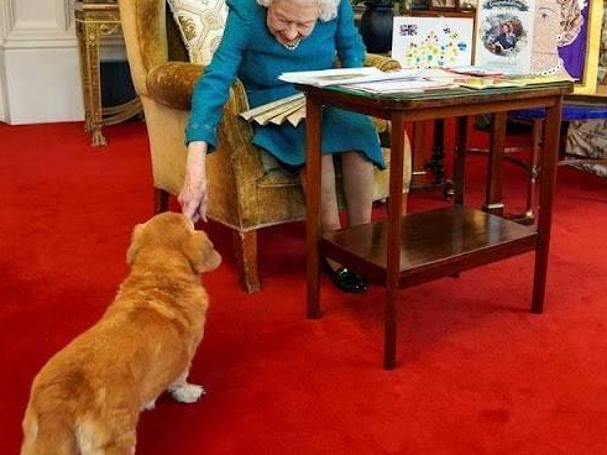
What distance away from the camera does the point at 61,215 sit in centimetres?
300

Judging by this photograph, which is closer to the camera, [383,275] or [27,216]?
[383,275]

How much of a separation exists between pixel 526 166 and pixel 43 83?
10.4ft

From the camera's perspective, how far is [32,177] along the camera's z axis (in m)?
3.58

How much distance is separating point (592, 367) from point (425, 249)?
485 millimetres

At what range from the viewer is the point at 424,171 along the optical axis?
3.49 metres

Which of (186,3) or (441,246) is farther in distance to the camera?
(186,3)

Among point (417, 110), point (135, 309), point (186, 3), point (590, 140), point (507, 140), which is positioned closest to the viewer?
point (135, 309)

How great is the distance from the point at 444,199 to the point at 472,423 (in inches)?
71.6

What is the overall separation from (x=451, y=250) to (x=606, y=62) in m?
2.01

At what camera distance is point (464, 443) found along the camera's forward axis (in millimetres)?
1517

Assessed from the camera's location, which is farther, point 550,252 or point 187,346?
point 550,252

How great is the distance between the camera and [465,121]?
8.33 feet

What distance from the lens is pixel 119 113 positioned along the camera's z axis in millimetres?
4854

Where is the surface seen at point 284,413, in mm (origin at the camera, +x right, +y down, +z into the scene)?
(-39, 392, 1624)

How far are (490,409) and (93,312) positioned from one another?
3.61 feet

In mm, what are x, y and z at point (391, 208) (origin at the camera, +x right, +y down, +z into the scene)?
(194, -42, 1700)

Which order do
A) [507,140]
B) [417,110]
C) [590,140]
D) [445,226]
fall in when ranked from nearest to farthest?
[417,110] < [445,226] < [590,140] < [507,140]

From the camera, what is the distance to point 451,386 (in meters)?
1.74

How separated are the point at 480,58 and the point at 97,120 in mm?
2633

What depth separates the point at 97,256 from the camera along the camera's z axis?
100 inches

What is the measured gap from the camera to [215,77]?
2.06m

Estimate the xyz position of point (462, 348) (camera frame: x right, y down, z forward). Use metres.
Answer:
(0.40, 0.30, 1.93)
